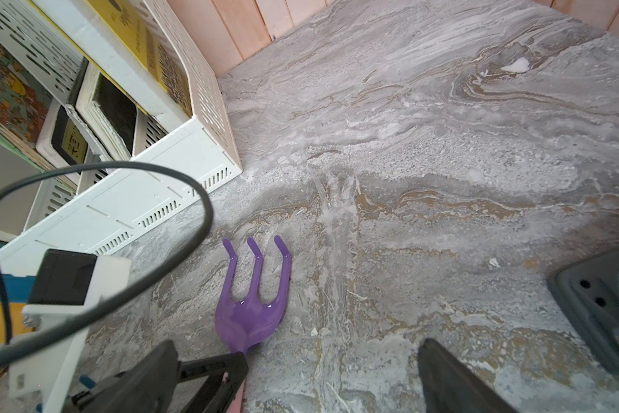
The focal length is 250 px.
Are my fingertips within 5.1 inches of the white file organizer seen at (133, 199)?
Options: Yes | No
No

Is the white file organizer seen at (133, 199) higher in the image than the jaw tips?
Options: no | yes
yes

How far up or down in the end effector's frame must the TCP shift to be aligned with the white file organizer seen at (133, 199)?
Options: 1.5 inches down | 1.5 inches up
1.5 inches down

